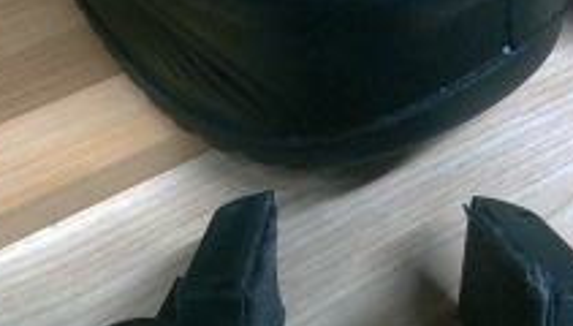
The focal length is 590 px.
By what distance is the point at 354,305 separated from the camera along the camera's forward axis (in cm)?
10.8

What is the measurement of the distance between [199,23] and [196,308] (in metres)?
0.045

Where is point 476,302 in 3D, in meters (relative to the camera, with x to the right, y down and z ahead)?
(0.029, 0.021, 0.086)

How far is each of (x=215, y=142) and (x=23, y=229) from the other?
4.2 cm

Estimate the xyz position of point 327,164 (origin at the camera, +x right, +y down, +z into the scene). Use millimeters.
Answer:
(7, 0, 100)

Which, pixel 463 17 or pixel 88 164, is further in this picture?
pixel 88 164

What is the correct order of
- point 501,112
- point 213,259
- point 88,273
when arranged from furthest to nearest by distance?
1. point 501,112
2. point 88,273
3. point 213,259

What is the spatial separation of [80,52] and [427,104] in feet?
0.272

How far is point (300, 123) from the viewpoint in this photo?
0.313ft

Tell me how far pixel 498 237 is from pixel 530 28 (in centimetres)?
3.8

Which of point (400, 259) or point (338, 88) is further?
point (400, 259)

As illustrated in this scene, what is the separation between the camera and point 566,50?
14.4 centimetres

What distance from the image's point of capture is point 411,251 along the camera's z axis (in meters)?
0.114

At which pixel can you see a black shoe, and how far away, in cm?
(327, 23), 8.3 cm

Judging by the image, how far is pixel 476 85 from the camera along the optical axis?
0.311 ft

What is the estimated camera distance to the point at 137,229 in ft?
0.388

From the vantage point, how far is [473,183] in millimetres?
123

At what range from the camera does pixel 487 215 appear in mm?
86
